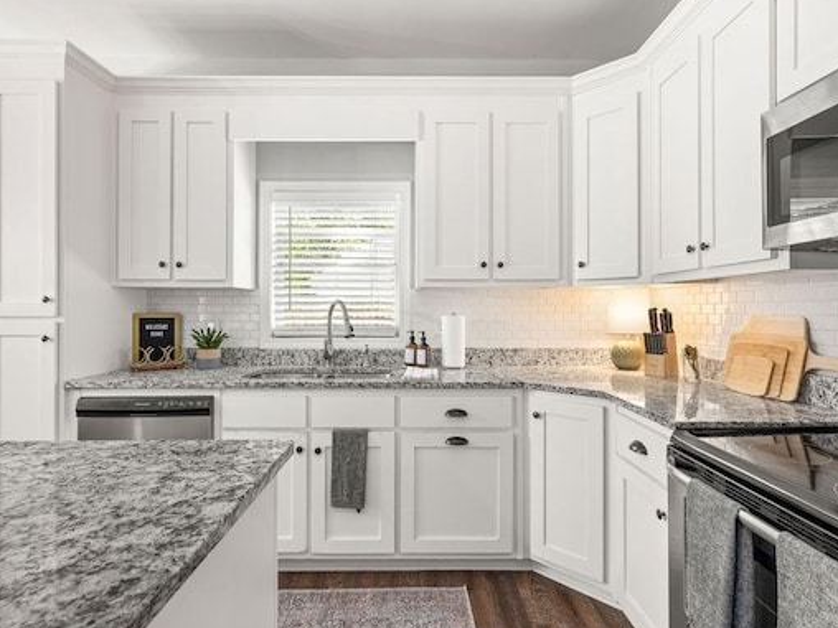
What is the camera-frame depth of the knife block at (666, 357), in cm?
278.5
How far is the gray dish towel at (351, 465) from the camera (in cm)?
261.5
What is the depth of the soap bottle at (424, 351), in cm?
313.3
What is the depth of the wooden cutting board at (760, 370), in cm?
216.0
